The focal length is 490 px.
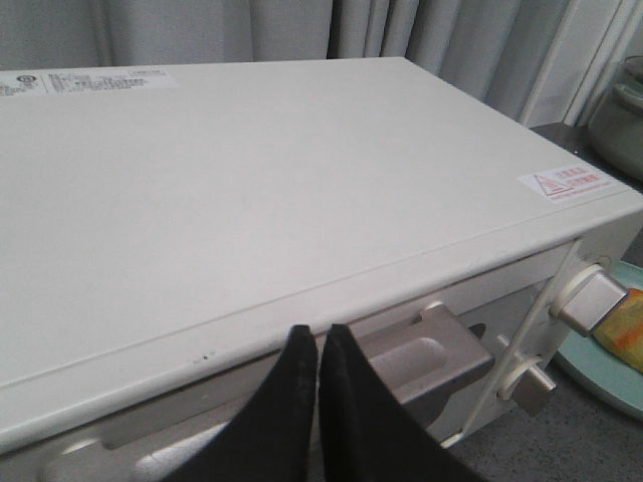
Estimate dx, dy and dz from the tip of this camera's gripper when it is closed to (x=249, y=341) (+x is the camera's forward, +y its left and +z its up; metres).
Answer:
(0.019, 0.019, 0.000)

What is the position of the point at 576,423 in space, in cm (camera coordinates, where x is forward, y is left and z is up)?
(37.1, -18.8, -15.0)

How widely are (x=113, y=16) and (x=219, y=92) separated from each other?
24.0 cm

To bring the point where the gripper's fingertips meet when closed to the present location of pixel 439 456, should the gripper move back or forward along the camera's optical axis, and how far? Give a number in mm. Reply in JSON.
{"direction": "back", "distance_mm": 51}

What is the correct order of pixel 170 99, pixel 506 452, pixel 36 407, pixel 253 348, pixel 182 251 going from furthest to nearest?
pixel 506 452
pixel 170 99
pixel 182 251
pixel 253 348
pixel 36 407

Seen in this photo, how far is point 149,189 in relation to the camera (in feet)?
0.603

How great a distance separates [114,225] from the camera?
0.539ft

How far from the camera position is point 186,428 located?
5.06 inches

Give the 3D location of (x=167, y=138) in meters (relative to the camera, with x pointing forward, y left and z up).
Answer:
(0.217, 0.068, 0.036)

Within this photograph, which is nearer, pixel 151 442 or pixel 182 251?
pixel 151 442

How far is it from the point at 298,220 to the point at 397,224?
38 millimetres

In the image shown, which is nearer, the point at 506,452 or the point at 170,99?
the point at 170,99

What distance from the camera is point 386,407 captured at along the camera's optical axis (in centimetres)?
7.8

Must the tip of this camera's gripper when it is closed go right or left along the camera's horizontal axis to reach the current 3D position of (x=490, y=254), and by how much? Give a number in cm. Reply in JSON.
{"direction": "right", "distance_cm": 6.3}

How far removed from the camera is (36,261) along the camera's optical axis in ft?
0.478

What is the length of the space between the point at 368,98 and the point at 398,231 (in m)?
0.131

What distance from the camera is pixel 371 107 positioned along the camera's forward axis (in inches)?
11.14

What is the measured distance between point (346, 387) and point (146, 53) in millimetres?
439

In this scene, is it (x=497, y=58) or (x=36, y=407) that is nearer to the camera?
(x=36, y=407)

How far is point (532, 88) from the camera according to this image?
777 mm

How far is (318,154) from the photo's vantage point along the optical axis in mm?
227

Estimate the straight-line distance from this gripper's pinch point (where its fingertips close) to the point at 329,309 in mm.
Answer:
34

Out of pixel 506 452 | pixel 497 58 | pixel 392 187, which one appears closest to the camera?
pixel 392 187

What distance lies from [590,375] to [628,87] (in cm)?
47.3

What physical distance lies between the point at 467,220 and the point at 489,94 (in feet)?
1.991

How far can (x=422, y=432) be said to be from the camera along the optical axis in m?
0.072

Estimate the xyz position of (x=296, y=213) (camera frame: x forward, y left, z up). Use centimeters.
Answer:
(18.6, 1.0, 0.3)
